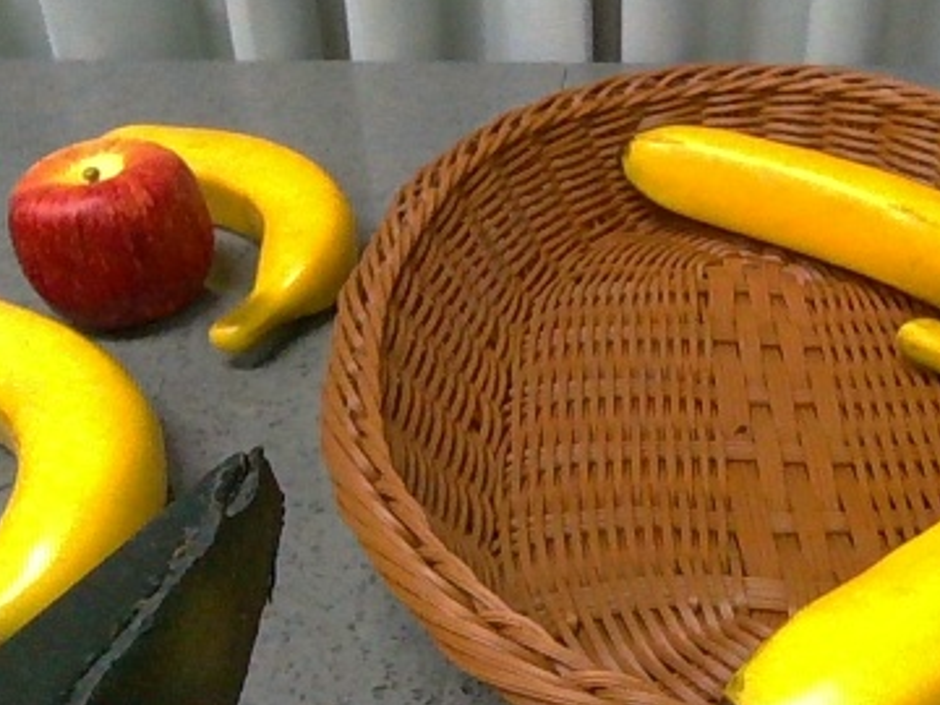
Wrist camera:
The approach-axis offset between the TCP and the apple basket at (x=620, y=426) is 184 mm.
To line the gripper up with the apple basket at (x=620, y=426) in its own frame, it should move 3 mm to the right and 148 mm down.
